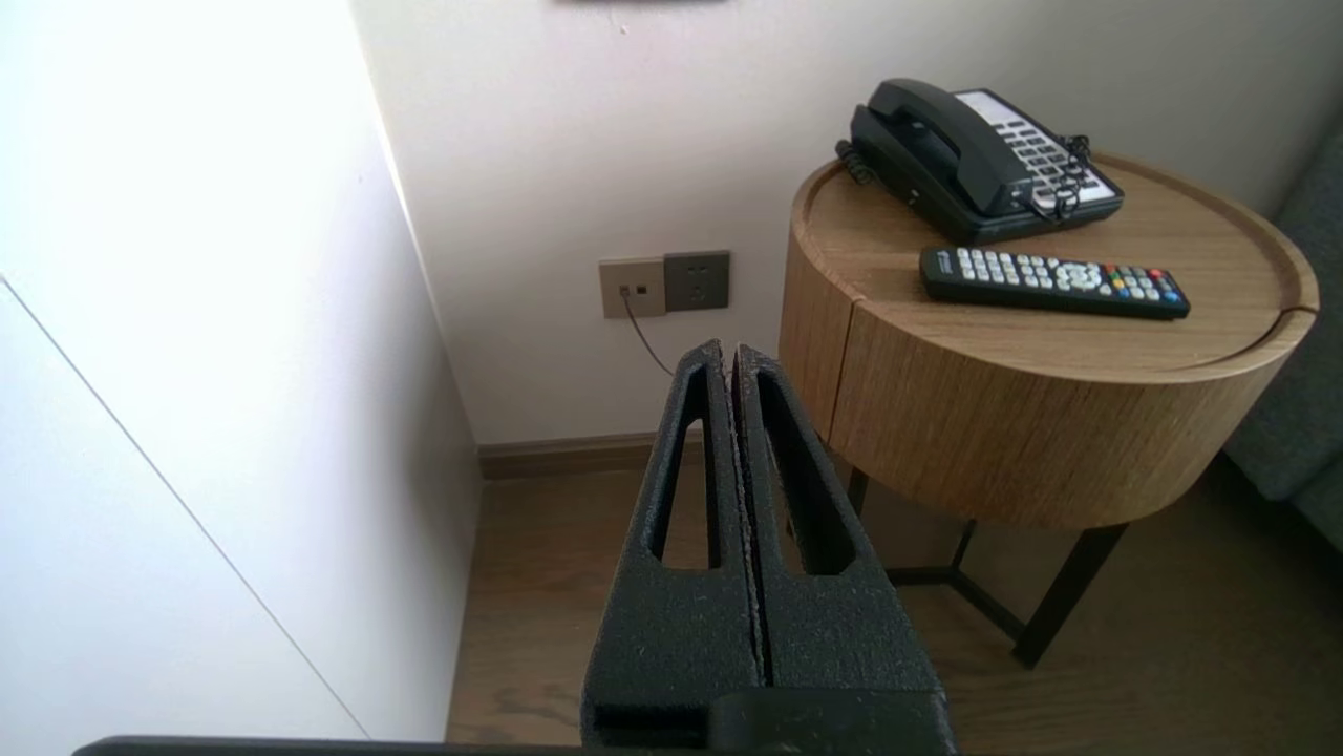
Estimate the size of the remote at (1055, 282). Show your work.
Real size ≈ 18.4 cm
Opposite edges: (920, 270), (1184, 294)
Size in pixels = √((1184 - 920)² + (294 - 270)²) = 265 px
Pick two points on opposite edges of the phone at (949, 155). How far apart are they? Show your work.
Real size ≈ 23.7 cm
Opposite edges: (855, 109), (1087, 222)
Size in pixels = √((1087 - 855)² + (222 - 109)²) = 258 px
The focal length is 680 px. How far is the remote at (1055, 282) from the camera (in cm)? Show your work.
Distance from the camera = focal length × real size / size in pixels = 680 × 18.4 / 265 = 47.2 cm
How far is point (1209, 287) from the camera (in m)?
0.507
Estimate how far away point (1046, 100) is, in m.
0.771
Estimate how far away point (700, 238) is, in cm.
86.7
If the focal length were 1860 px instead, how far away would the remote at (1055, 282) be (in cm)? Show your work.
Distance from the camera = focal length × real size / size in pixels = 1860 × 18.4 / 265 = 129.1 cm
